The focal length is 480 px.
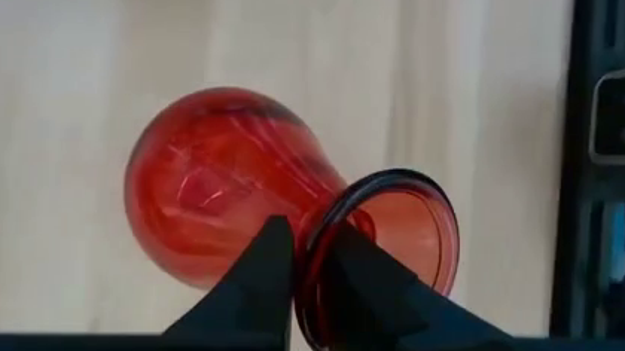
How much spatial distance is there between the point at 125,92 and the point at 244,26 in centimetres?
6.9

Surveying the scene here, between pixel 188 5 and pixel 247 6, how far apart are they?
30 millimetres

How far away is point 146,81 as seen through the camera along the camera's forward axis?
0.765 ft

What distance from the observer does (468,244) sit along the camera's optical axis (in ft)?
0.873

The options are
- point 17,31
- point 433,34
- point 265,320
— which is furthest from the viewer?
point 433,34

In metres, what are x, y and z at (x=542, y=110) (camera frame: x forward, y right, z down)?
(0.271, 0.121, -0.035)

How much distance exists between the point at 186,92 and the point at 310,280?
16.8 centimetres

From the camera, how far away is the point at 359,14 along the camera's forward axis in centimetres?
25.1

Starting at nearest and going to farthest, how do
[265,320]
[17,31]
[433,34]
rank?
[265,320]
[17,31]
[433,34]

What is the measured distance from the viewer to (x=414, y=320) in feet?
0.212

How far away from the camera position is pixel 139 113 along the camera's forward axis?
23.3 cm

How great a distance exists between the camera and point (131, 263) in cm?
23.5

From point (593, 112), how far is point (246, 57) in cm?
17.6

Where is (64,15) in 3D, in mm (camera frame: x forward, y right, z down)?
(225, -124, -80)

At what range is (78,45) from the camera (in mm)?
226

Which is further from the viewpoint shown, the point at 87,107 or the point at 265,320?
the point at 87,107

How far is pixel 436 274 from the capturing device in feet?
0.410

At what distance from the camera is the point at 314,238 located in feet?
0.312

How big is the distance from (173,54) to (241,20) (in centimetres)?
3.9

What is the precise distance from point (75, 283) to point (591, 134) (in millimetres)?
268

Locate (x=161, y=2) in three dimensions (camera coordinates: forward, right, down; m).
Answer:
(0.233, -0.077, -0.088)

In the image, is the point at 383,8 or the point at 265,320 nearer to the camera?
the point at 265,320

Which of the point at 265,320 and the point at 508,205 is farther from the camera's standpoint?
the point at 508,205
